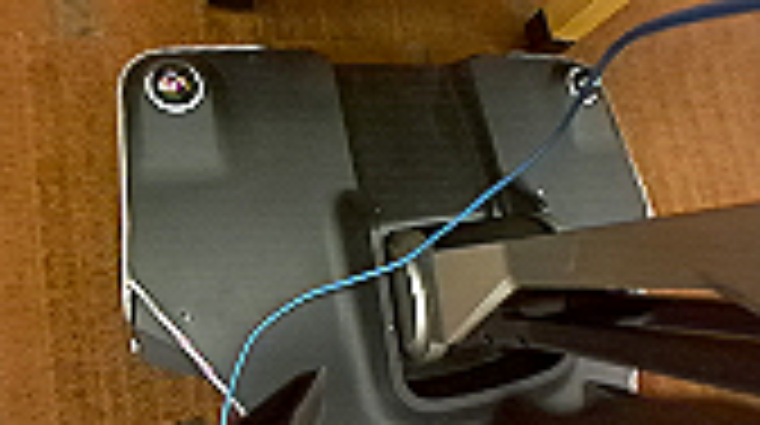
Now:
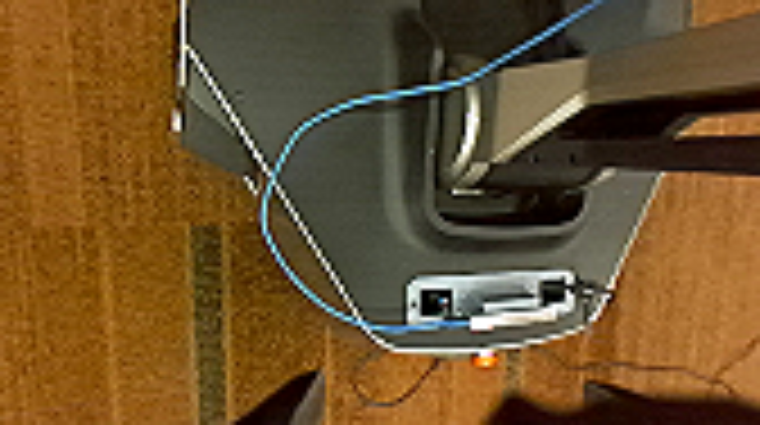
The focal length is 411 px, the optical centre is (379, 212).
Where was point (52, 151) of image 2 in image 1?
[24, 377]
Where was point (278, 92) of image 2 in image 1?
[226, 304]
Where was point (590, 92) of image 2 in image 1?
[514, 278]
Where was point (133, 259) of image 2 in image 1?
out of view
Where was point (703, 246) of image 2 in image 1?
hidden
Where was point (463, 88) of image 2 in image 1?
[404, 267]
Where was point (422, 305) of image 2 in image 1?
out of view
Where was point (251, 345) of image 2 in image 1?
out of view
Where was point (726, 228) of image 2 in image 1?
hidden
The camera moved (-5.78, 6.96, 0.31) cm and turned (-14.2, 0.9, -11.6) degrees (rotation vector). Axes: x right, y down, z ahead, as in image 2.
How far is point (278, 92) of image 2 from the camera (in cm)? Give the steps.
Match in image 1: (226, 304)
Lens distortion: small
With the camera's turn undone = (226, 304) rotated by (14.2, -0.9, 11.6) degrees = (216, 169)
Parallax in y = 169 − 92 = 77 px
Pixels from centre = 169 − 212 = -43 px
Depth = (focal length × move down − pixels from centre × move ahead) / parallax = (411 × 6.96 − (-43) × 0.31) / 77 = (2860.56 − (-13.33)) / 77 = 2873.89 / 77 = 37.3 cm
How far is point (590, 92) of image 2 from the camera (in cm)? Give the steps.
Match in image 1: (514, 278)
Lens distortion: small
With the camera's turn undone = (514, 278) rotated by (14.2, -0.9, 11.6) degrees = (499, 201)
Parallax in y = 201 − 92 = 109 px
Pixels from centre = 201 − 212 = -11 px
Depth = (focal length × move down − pixels from centre × move ahead) / parallax = (411 × 6.96 − (-11) × 0.31) / 109 = (2860.56 − (-3.41)) / 109 = 2863.97 / 109 = 26.3 cm
